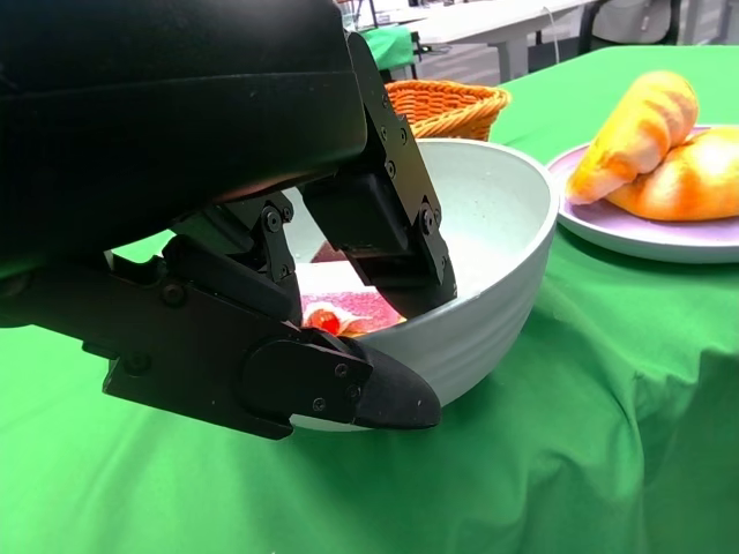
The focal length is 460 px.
Along the camera's viewing axis, the spot at x=717, y=110 is 45 centimetres out.
In camera coordinates, the spot at x=195, y=57 has a depth of 6 centimetres.
Relative to the camera, the spot at x=187, y=423 sits at a depth of 26 centimetres.
Comparing the spot at x=550, y=479 with the spot at x=663, y=255, the object at greater depth is the spot at x=663, y=255.
The distance between the lens and the spot at x=98, y=103 is 5 centimetres.
Taking depth into account, the spot at x=255, y=478 and the spot at x=187, y=423 are 6 centimetres apart.
